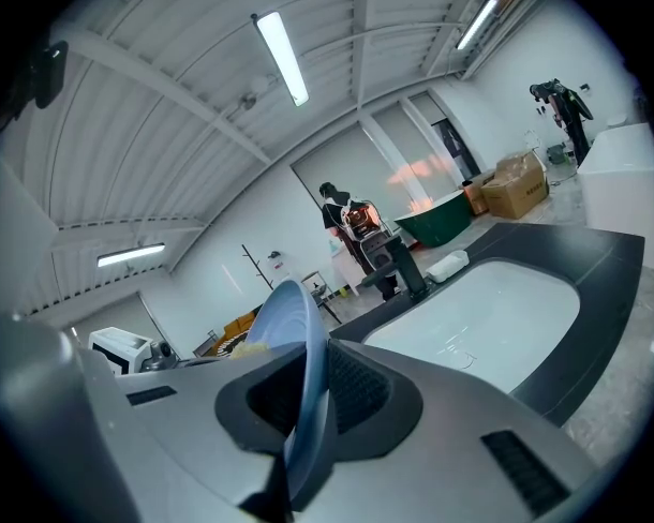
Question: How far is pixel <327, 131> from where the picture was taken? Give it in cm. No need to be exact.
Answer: It's 256 cm away.

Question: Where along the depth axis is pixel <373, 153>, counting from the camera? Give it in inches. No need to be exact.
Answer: I'd say 103 in.

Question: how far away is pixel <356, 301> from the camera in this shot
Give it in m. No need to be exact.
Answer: Close to 2.35 m.

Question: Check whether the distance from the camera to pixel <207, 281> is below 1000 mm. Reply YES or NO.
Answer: NO

